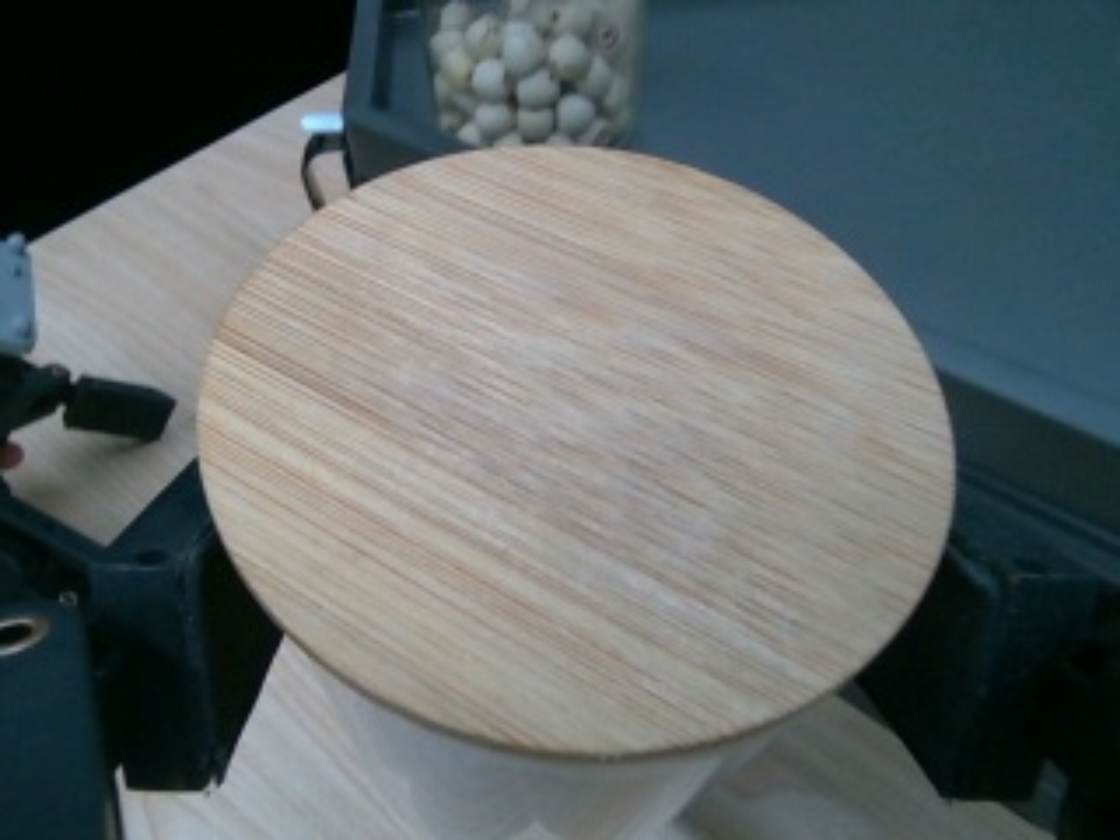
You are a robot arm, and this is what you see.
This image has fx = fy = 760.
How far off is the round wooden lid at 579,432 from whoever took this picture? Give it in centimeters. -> 6.9 cm
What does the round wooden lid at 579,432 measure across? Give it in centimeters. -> 6.7 cm
